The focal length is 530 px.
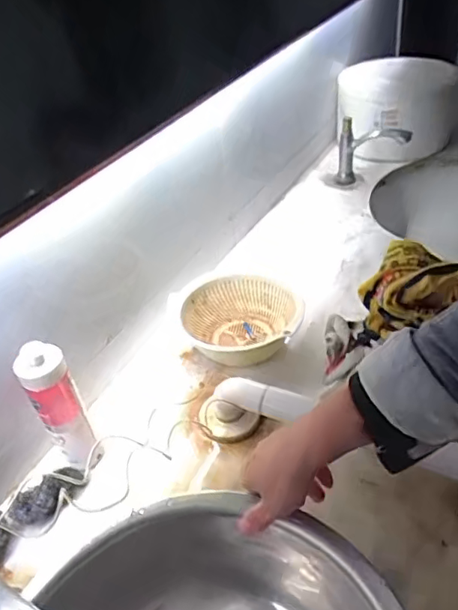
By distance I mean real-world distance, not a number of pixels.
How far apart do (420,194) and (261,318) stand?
1.710 ft

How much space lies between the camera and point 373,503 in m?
0.571

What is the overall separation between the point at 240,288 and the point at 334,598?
453 mm

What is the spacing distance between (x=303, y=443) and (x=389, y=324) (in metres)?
0.294

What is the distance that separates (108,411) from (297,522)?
342 millimetres

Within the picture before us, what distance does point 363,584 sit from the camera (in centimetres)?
43.5

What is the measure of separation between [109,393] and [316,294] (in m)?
0.369

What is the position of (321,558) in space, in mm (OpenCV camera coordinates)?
(83, 228, 469)

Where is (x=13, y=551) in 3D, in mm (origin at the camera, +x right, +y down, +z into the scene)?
(-228, 261, 561)

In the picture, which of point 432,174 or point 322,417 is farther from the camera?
point 432,174

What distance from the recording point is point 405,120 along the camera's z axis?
115.6cm

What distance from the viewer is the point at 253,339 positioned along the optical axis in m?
0.771

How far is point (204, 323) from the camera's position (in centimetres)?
79.4

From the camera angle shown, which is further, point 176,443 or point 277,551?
point 176,443

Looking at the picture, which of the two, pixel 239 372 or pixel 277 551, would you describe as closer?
pixel 277 551

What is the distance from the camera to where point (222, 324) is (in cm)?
80.5

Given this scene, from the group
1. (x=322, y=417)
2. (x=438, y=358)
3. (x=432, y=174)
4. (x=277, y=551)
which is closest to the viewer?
(x=438, y=358)

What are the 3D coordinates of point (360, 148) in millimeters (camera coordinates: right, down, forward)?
(278, -330, 1124)

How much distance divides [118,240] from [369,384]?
60.0 centimetres

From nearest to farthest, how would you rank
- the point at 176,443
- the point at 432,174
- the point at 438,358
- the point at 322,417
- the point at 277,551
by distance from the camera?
the point at 438,358 → the point at 322,417 → the point at 277,551 → the point at 176,443 → the point at 432,174

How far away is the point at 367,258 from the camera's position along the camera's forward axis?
0.922m

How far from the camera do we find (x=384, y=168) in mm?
1166

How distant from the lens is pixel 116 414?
0.733 m
